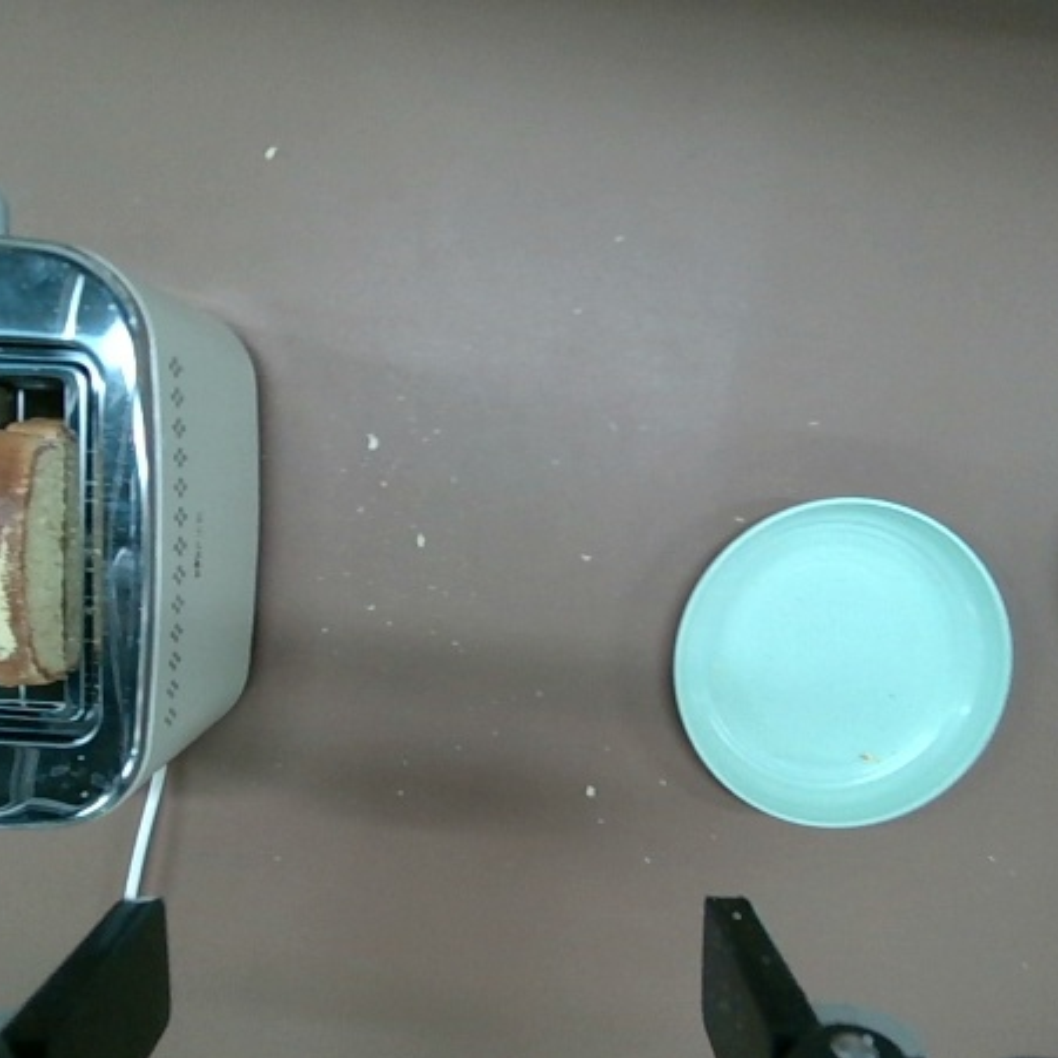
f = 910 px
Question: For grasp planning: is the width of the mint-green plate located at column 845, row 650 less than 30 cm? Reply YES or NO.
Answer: YES

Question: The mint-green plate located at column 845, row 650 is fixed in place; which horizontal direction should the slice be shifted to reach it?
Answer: right

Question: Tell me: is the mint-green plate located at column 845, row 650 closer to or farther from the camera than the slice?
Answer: farther

